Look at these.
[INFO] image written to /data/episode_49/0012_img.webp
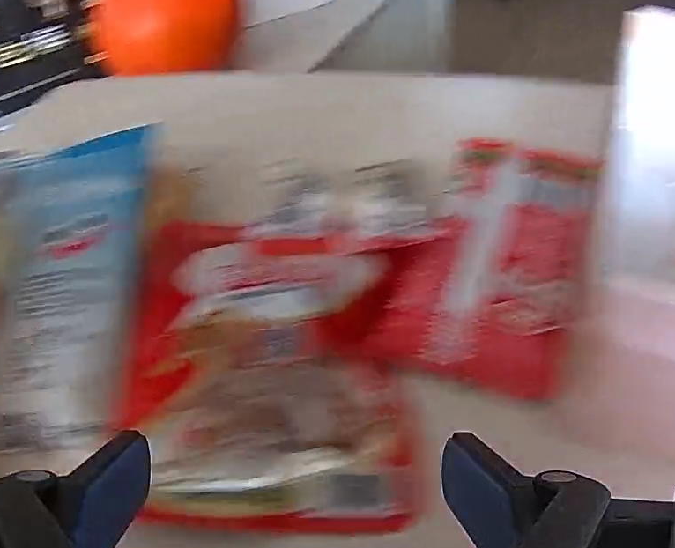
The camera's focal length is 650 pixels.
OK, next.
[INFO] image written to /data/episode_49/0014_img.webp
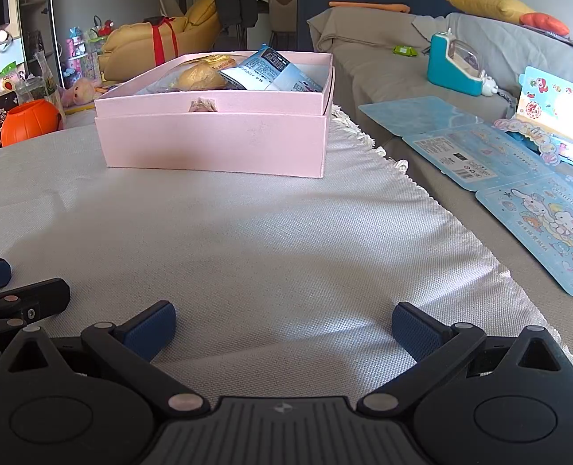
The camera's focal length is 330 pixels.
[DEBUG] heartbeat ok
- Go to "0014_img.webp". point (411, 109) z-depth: 672 mm
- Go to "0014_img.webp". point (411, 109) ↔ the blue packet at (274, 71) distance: 515 mm
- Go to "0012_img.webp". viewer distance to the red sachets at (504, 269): 235 mm
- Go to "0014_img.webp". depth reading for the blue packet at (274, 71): 269 mm
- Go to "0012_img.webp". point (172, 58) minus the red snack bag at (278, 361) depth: 371 mm
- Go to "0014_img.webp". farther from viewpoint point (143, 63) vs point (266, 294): Point (143, 63)
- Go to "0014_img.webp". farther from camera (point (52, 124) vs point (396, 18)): Point (396, 18)
